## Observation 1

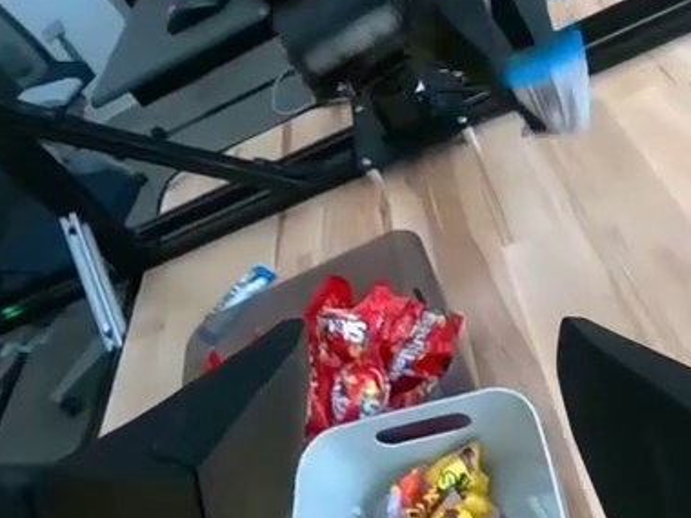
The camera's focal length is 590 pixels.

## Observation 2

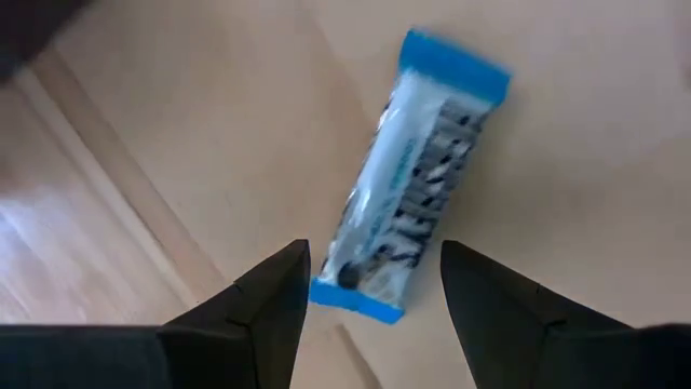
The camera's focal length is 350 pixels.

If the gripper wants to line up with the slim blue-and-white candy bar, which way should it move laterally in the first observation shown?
right
